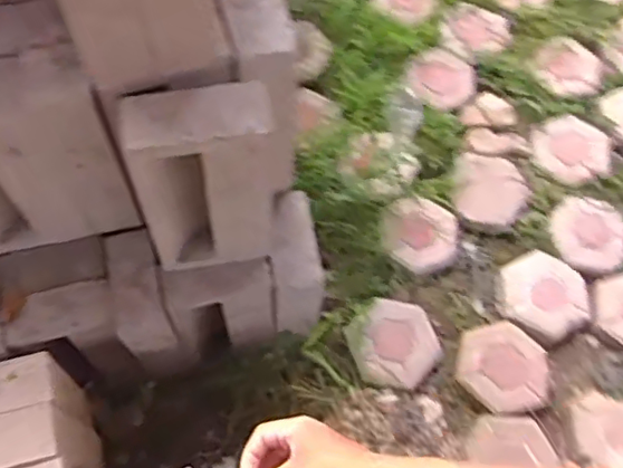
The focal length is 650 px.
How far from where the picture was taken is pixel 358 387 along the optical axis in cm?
149.3

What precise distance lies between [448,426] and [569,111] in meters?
0.92

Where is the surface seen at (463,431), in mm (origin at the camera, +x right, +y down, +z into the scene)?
(337, 443, 1480)

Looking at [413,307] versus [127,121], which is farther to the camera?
[413,307]

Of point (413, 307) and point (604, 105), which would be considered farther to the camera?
point (604, 105)

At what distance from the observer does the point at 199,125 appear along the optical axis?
34.59 inches

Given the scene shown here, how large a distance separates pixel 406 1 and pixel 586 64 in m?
0.54

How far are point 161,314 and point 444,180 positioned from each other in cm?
87.1

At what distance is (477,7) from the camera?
1.94 meters

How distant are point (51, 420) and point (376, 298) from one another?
76.5cm

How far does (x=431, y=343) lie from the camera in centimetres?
153.2

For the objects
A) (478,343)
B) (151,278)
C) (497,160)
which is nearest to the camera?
(151,278)

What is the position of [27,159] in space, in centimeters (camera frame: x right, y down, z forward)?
(-45.9, -12.0, 102.0)

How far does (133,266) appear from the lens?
121.3cm

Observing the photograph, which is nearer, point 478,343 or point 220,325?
point 220,325

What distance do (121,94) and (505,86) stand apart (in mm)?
1257

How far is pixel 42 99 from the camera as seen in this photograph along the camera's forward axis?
0.97 metres

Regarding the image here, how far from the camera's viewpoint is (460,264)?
64.56 inches

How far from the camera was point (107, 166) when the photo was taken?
104.7 centimetres

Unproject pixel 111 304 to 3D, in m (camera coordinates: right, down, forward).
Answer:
(-0.368, 0.129, 1.164)

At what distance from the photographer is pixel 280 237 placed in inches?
49.64

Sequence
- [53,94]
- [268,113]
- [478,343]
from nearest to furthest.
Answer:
[268,113] → [53,94] → [478,343]

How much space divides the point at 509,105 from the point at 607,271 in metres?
0.50
